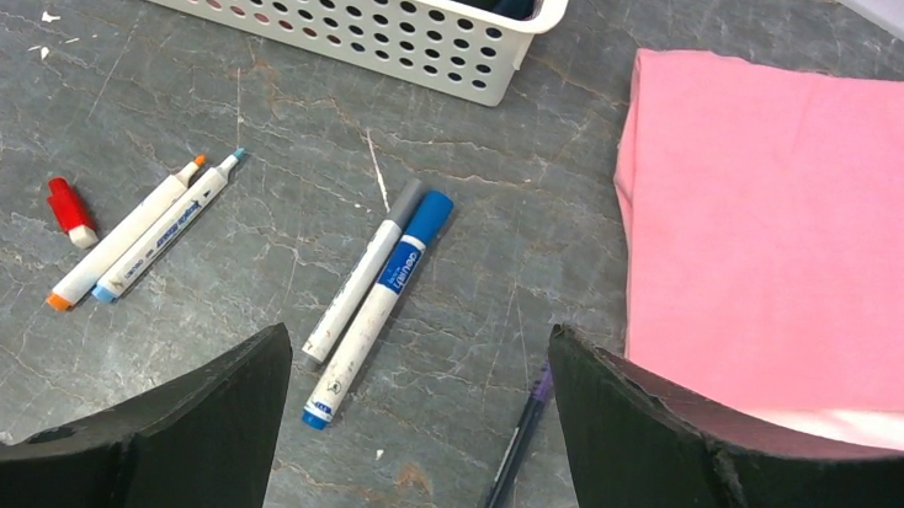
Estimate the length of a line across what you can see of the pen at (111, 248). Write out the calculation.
Actual size ≈ 11.1 cm
Edge pixels: (54, 306), (204, 157)
Apparent size = √((204 − 54)² + (306 − 157)²) = 211 px
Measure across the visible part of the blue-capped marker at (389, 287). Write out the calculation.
Actual size ≈ 14.2 cm
Edge pixels: (309, 425), (443, 194)
Apparent size = √((443 − 309)² + (425 − 194)²) = 267 px
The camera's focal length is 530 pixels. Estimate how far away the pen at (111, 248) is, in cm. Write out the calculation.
Distance from the camera = focal length × actual size / apparent size = 530 × 11.1 / 211 = 27.9 cm
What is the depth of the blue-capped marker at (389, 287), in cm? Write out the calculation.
Distance from the camera = focal length × actual size / apparent size = 530 × 14.2 / 267 = 28.2 cm
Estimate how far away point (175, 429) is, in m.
0.081
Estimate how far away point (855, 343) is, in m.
0.271
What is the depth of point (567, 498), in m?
0.278
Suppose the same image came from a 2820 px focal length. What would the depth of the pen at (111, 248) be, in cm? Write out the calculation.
Distance from the camera = focal length × actual size / apparent size = 2820 × 11.1 / 211 = 148.4 cm
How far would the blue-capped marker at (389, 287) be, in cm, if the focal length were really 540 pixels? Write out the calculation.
Distance from the camera = focal length × actual size / apparent size = 540 × 14.2 / 267 = 28.7 cm
